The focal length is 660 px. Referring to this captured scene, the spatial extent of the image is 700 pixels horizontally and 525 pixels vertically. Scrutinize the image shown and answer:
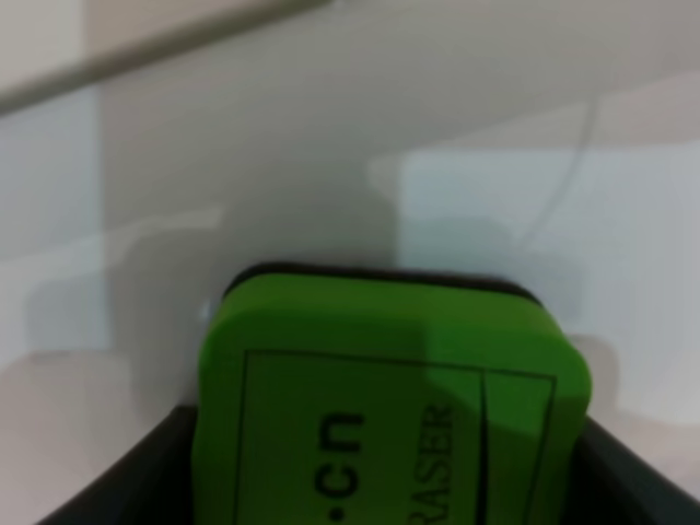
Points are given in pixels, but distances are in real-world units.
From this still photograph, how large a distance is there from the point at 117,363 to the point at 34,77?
50mm

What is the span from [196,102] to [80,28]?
0.064ft

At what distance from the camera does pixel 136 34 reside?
0.330 feet

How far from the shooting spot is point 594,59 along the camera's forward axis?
105 millimetres

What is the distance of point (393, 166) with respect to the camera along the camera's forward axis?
0.110 m

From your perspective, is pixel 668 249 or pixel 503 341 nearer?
pixel 503 341

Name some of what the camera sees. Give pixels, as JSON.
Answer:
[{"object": "eraser", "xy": [394, 406]}]

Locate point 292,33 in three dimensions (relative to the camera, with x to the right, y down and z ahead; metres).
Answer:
(-0.009, -0.034, 0.101)

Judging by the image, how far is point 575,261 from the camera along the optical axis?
0.118m

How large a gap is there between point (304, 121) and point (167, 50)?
2.3cm

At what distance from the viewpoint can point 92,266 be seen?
0.113 m

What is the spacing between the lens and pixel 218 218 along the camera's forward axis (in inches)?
4.39

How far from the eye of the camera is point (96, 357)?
0.120 m

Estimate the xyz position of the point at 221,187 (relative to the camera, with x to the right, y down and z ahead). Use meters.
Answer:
(-0.021, -0.012, 0.109)

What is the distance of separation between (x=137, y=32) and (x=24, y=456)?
8.2 cm

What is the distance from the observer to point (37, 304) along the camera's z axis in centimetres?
11.6
